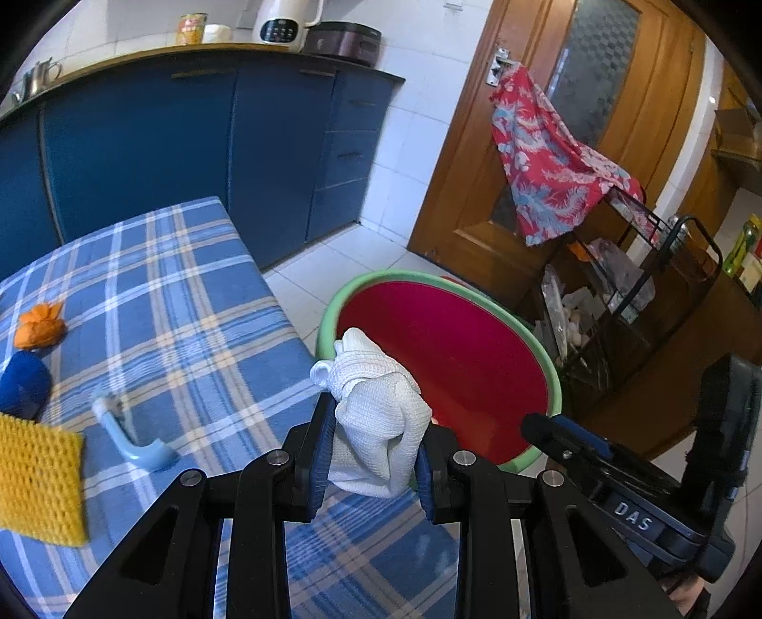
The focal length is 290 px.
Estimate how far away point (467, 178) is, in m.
1.039
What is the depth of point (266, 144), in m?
0.681
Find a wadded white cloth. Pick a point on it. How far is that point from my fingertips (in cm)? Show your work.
Where the fingertips would meet: pixel (373, 401), depth: about 13.1 cm
Wadded white cloth: pixel (382, 411), depth: about 8.8 cm
Ahead = object depth - fingertip depth = 8.8 - 13.1 = -4.3 cm
Right of the fingertips: about 0.3 cm
Down from the fingertips: about -0.8 cm
Straight-line distance = sqrt(ahead^2 + right^2 + down^2) = sqrt((-4.3)^2 + 0.3^2 + (-0.8)^2) = 4.4 cm
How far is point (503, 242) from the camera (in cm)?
111.8
